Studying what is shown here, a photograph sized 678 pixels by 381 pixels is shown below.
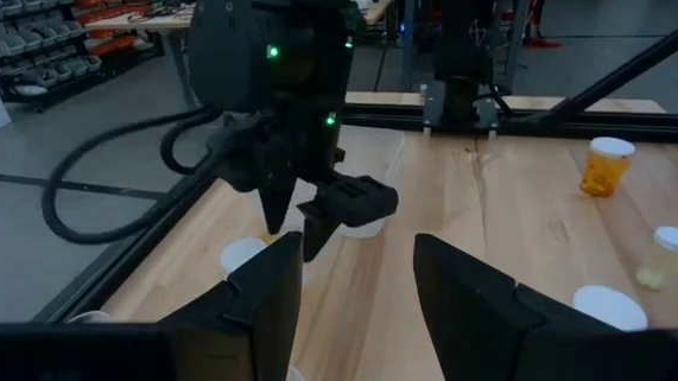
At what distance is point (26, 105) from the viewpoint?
3.454 metres

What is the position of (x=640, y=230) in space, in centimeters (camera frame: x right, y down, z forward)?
(34.8, 4.7, 44.8)

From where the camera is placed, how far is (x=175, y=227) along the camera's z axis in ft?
1.626

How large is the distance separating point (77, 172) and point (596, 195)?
2763 millimetres

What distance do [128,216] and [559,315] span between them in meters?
2.231

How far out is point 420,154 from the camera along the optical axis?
0.618 meters

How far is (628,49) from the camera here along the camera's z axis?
3.494m

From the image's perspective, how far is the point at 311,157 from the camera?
1.023 feet

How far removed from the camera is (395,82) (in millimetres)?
3087

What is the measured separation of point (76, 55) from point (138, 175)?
2.326 metres

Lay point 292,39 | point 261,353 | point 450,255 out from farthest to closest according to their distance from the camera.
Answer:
point 292,39
point 450,255
point 261,353

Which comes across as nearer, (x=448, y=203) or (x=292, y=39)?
(x=292, y=39)

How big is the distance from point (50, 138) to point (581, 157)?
3473 mm

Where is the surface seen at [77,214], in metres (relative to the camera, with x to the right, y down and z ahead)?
(-1.410, 0.128, 2.026)

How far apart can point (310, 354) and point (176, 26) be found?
2.387 m

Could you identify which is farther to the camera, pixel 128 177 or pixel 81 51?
pixel 81 51

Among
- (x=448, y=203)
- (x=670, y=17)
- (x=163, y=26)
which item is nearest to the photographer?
(x=448, y=203)

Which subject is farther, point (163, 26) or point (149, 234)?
point (163, 26)

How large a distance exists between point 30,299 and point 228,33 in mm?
1867

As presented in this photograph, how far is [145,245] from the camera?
449 mm

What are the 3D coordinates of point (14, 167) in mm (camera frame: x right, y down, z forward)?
(-2180, -152, 2506)

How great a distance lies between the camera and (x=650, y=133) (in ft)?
1.994

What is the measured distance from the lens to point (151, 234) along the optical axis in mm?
458
